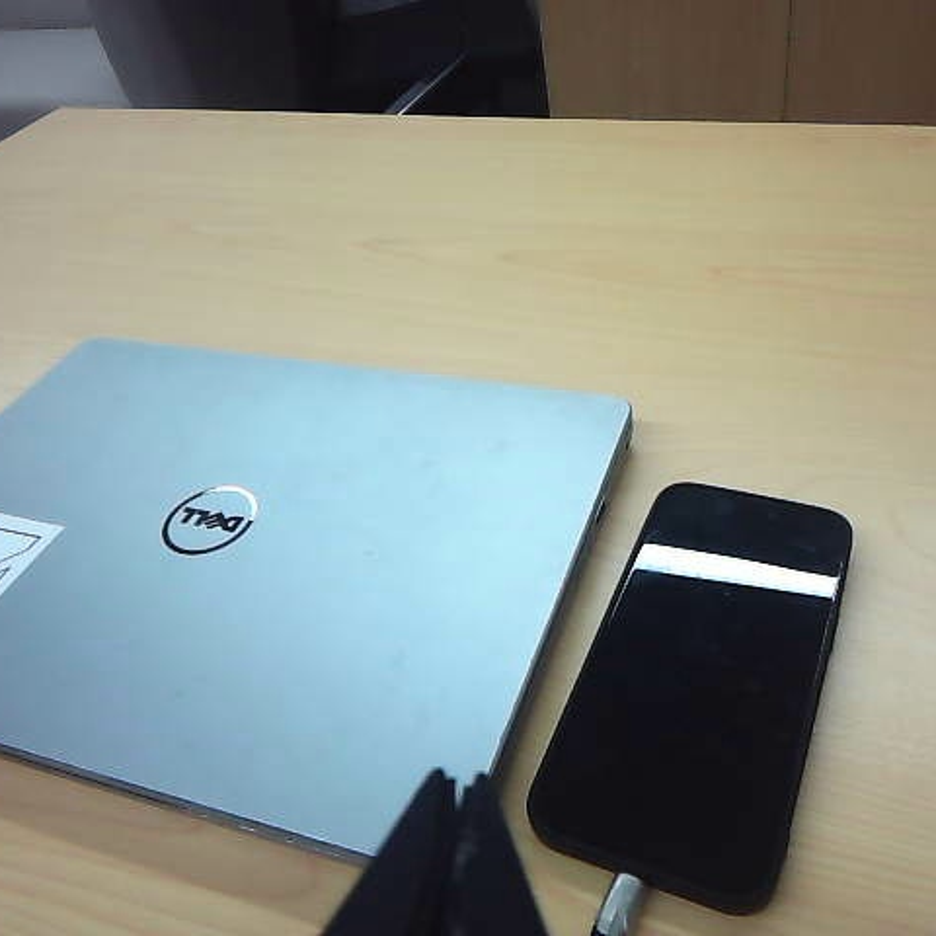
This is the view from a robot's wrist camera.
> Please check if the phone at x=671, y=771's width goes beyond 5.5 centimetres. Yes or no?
yes
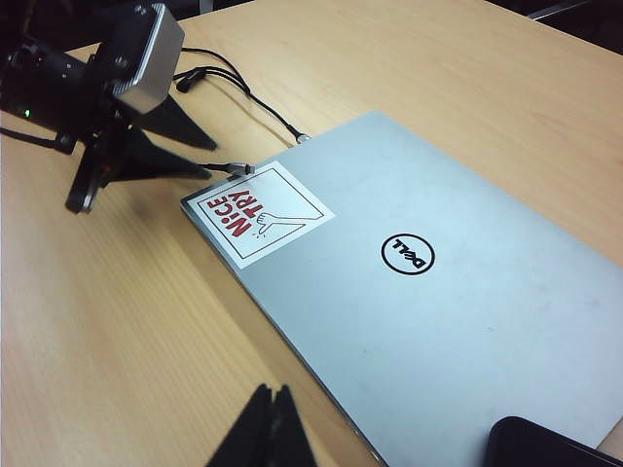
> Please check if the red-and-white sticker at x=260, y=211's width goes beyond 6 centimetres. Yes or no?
yes
